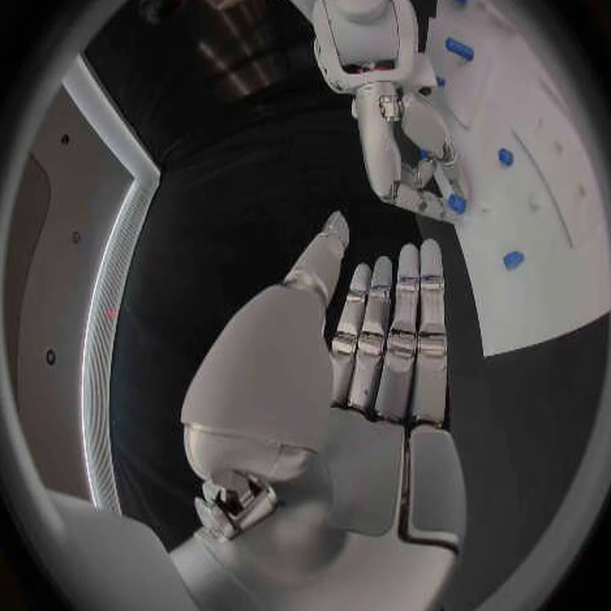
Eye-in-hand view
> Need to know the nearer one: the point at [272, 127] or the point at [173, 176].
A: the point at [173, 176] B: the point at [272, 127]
B
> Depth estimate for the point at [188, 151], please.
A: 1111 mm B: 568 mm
A
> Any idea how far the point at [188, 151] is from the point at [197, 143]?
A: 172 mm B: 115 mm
B
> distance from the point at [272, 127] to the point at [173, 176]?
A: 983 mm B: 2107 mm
A
